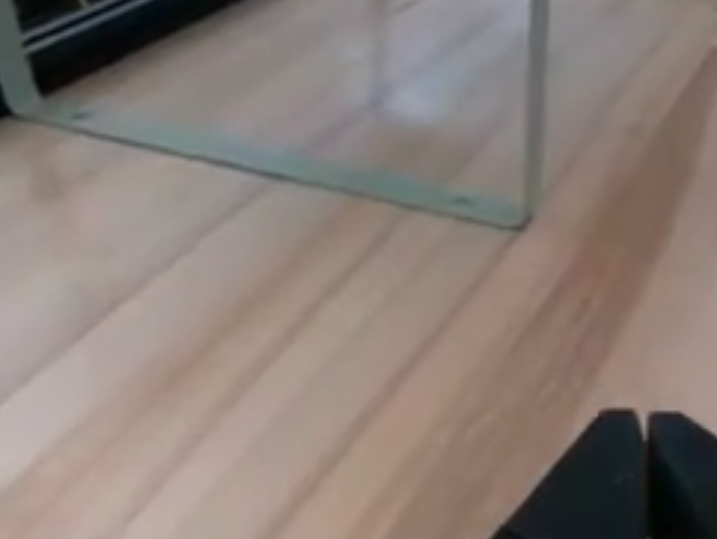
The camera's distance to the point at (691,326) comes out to twenty-eight centimetres.
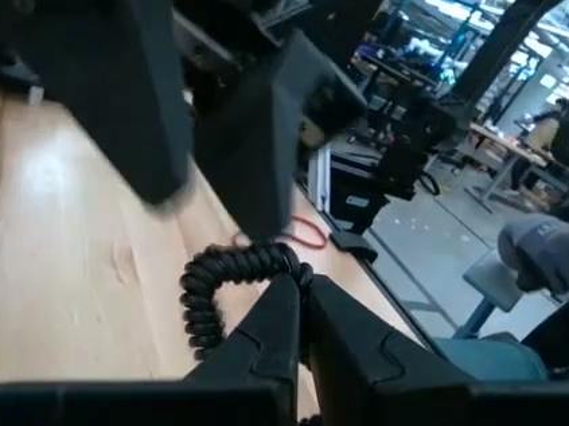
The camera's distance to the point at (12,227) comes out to twenty-six centimetres.
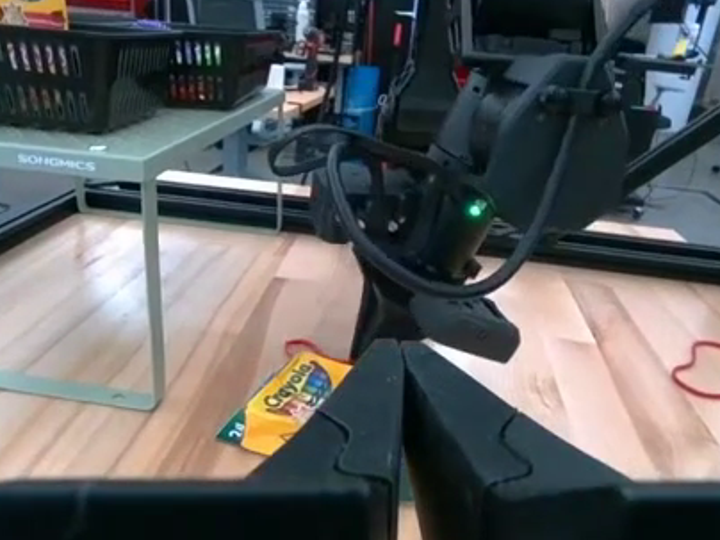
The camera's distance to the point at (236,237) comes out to sixty centimetres.
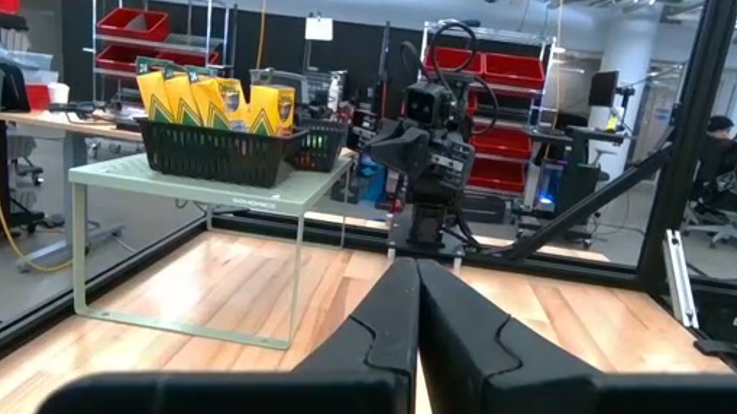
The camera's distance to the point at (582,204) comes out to seventy-three centimetres.
